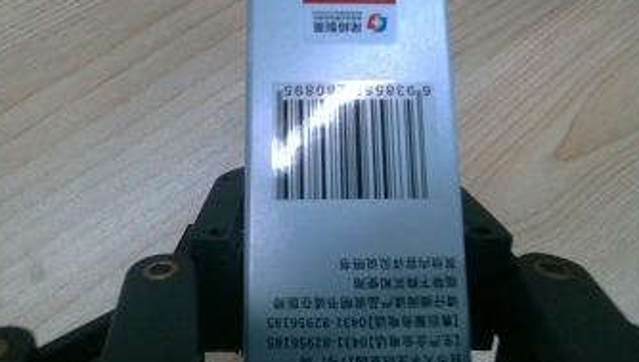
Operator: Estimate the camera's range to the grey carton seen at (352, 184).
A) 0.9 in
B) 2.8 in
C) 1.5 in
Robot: B)
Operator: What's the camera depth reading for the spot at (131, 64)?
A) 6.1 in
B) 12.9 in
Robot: A)
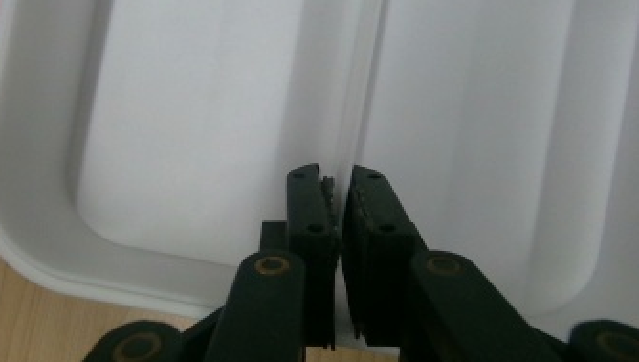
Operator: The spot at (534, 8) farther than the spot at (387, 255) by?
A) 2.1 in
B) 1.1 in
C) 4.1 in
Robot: C)
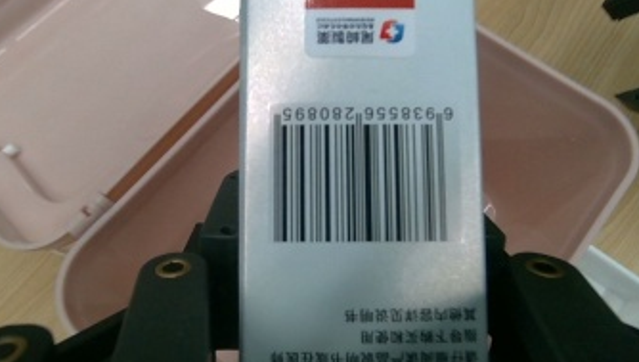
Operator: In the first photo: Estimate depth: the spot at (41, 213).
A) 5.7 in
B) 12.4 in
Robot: A)
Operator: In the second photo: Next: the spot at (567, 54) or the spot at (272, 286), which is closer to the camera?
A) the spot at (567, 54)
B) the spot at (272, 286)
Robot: B)
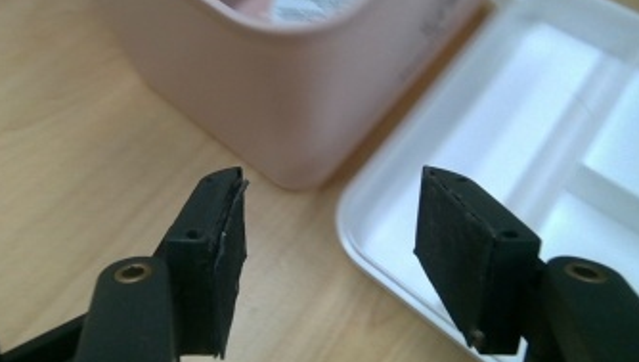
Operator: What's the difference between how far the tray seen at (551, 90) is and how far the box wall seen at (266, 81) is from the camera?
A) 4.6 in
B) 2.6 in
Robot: A)
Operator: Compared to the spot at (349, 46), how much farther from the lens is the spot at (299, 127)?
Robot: 0.9 in
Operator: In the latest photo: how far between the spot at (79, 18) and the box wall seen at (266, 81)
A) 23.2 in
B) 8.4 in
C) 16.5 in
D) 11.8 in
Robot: B)
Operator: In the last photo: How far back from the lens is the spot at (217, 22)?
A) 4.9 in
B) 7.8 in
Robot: A)
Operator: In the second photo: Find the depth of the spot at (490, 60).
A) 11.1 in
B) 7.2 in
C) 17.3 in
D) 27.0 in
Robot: B)
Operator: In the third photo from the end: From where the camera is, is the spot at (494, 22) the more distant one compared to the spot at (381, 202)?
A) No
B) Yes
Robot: B)
